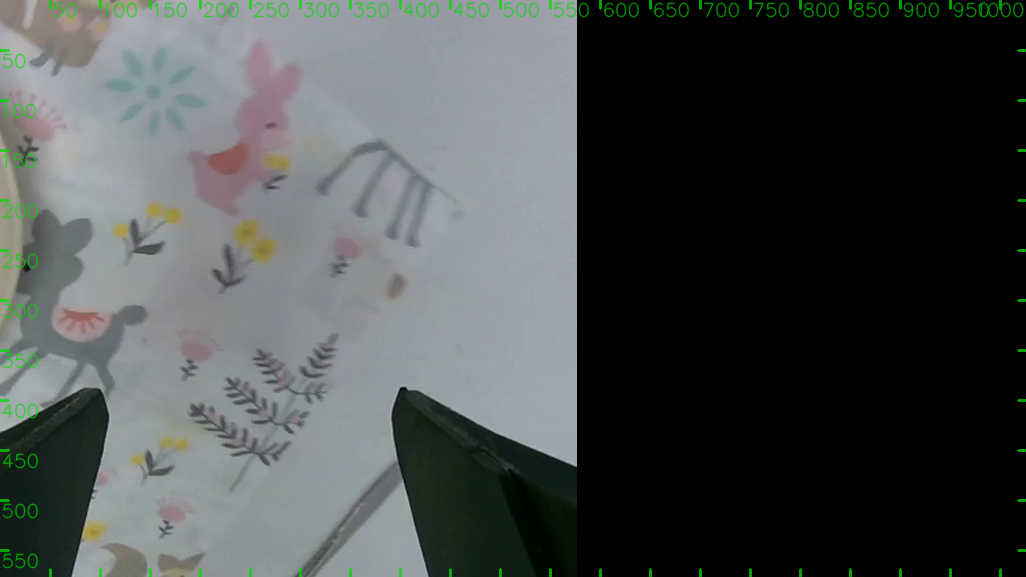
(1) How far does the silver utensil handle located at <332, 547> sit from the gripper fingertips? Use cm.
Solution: 28.4cm
